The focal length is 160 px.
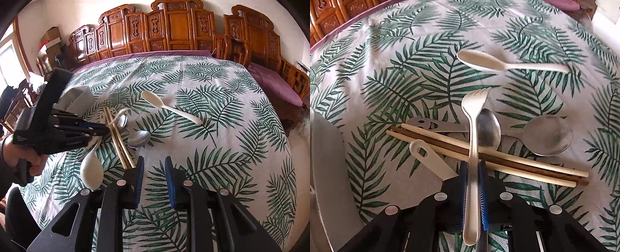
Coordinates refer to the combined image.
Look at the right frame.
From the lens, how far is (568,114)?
156 mm

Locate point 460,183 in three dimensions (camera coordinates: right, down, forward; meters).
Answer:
(-0.003, 0.035, 0.093)

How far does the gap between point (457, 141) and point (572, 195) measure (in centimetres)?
12.3

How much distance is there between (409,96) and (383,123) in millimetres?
43

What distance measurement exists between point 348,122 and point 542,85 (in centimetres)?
24.8

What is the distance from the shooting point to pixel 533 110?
16.0 centimetres

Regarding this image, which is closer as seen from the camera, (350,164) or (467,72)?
(350,164)

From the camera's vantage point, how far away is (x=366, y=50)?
22.8 centimetres

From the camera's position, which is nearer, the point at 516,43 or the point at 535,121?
the point at 535,121

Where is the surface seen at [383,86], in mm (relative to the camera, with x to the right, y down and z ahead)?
(-107, -52, 183)

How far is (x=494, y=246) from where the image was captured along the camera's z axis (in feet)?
0.340

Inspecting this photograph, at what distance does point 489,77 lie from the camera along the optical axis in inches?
7.13

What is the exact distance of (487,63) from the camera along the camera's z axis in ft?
0.586

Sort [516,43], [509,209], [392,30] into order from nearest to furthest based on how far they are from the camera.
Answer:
1. [509,209]
2. [516,43]
3. [392,30]

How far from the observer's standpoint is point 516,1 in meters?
0.311

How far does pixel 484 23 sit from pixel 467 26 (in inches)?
1.28

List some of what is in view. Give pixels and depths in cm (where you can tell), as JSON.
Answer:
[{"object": "white spoon", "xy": [486, 62], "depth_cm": 17.8}, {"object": "slotted metal utensil", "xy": [426, 124], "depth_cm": 15.4}, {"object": "white plastic fork", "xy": [473, 115], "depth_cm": 14.0}, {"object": "narrow metal spoon", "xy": [488, 128], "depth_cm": 14.1}, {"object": "round metal spoon", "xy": [548, 134], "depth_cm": 14.2}, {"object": "grey divided tray", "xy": [326, 156]}]

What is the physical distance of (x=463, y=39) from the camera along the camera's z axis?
219mm
